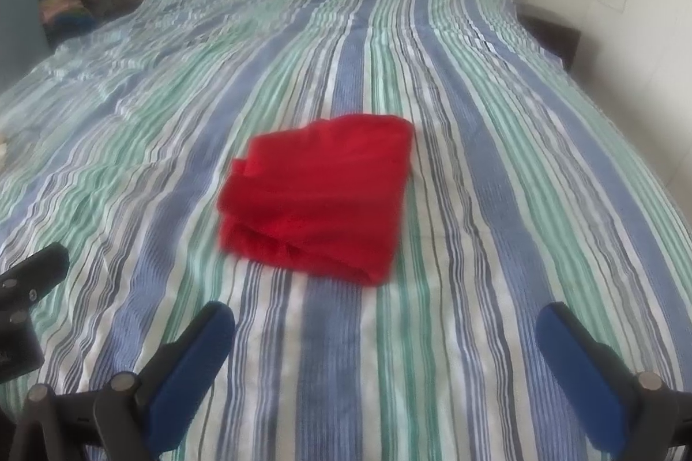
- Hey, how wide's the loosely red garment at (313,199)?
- 18.8 centimetres.
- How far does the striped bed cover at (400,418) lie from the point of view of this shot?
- 24.7 centimetres.
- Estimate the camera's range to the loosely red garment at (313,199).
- 34.6 centimetres.
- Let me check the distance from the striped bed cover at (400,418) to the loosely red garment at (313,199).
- 21.8 centimetres.
